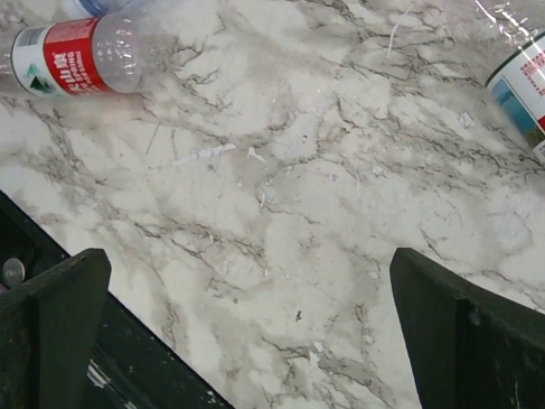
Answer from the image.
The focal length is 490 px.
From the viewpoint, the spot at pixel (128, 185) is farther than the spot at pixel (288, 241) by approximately 60 mm.
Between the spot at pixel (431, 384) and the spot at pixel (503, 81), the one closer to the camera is the spot at pixel (431, 384).
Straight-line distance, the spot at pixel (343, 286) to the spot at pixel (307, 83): 156 mm.
